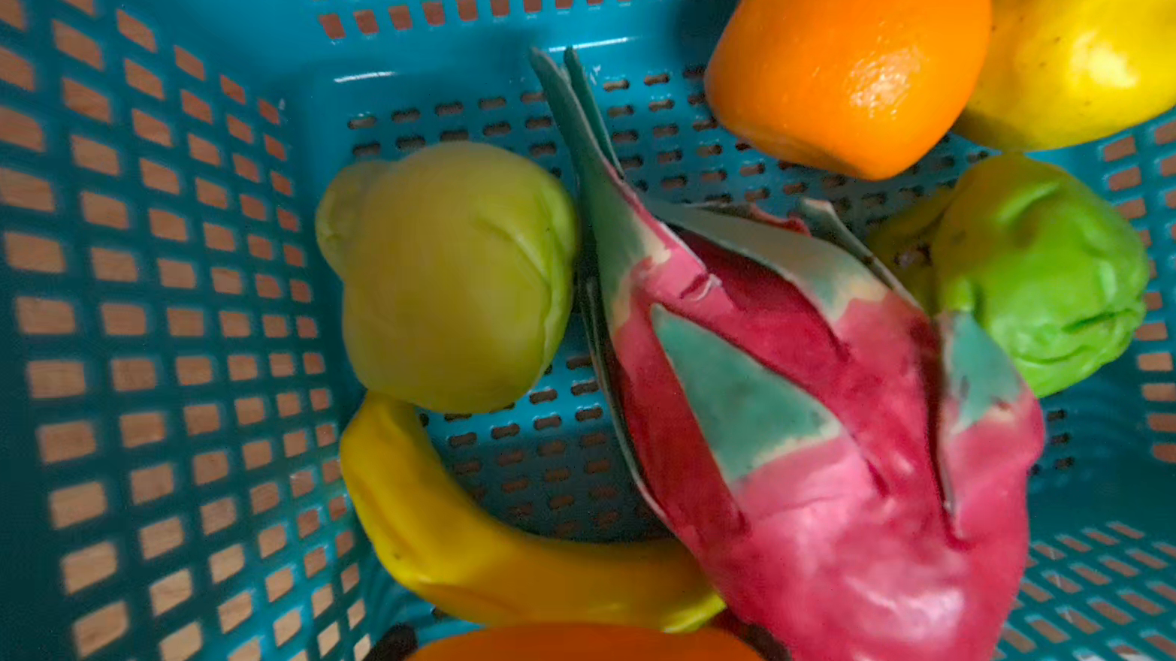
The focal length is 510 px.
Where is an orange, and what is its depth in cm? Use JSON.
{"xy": [846, 62], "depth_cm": 12.9}
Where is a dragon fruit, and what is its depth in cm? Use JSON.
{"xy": [836, 425], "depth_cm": 10.3}
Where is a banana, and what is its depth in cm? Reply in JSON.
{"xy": [500, 575], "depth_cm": 14.7}
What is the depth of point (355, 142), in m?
0.18
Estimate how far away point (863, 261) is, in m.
0.13
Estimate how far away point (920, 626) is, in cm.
10.5
